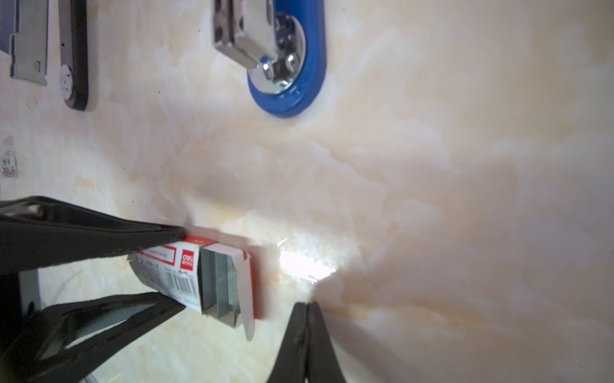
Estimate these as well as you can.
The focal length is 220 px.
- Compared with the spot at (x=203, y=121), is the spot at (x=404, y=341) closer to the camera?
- yes
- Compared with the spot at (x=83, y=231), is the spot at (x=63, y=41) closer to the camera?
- no
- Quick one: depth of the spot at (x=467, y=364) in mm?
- 73 mm
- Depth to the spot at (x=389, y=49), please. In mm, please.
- 77 mm
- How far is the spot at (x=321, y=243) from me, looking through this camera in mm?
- 96 mm
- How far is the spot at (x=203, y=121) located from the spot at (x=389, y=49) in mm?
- 103 mm
